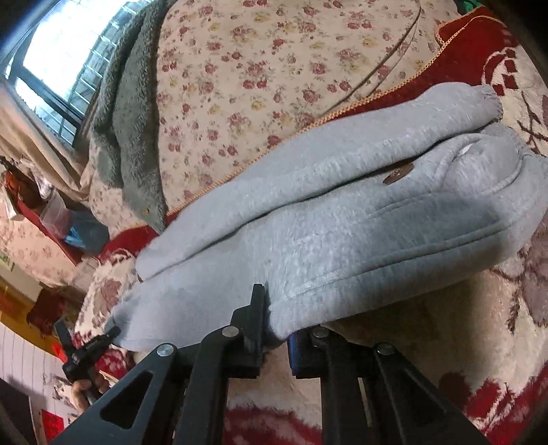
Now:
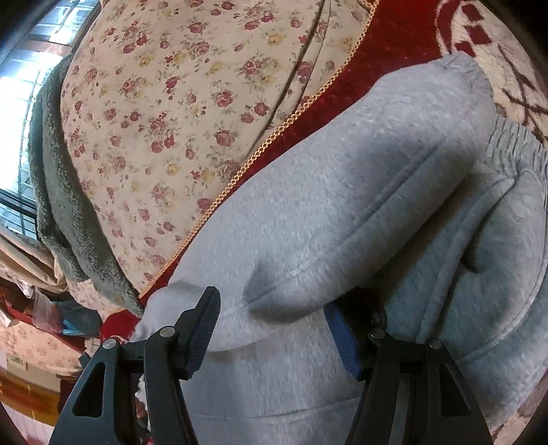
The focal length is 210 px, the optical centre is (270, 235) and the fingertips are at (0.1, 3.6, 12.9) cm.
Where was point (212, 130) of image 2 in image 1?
[301, 87]
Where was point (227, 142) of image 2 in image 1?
[310, 99]
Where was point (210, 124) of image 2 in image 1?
[301, 82]
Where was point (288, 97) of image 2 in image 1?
[366, 85]
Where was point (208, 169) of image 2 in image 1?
[288, 114]
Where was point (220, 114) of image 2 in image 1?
[312, 79]
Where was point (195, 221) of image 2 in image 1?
[258, 153]
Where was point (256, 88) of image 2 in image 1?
[345, 70]
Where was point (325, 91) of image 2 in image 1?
[394, 91]
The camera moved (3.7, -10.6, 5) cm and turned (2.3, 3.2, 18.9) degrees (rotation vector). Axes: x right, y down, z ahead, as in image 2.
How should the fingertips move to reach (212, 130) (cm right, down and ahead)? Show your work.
In image 1: (301, 87)
Lens distortion: too large to triangulate
Estimated depth ≈ 27.2 cm
Right of the camera ≈ -8.6 cm
Down from the camera ≈ -15.4 cm
Offset = (right, down, depth) - fingertips = (-8.6, -15.4, 27.2) - (0.1, 3.6, 12.9) = (-8.7, -19.0, 14.3) cm
Would closing now pinch that exact spot? no
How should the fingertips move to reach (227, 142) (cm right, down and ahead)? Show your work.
In image 1: (310, 99)
Lens distortion: too large to triangulate
Estimated depth ≈ 27.9 cm
Right of the camera ≈ -6.3 cm
Down from the camera ≈ -13.5 cm
Offset = (right, down, depth) - fingertips = (-6.3, -13.5, 27.9) - (0.1, 3.6, 12.9) = (-6.4, -17.1, 15.0) cm
Would closing now pinch that exact spot? no
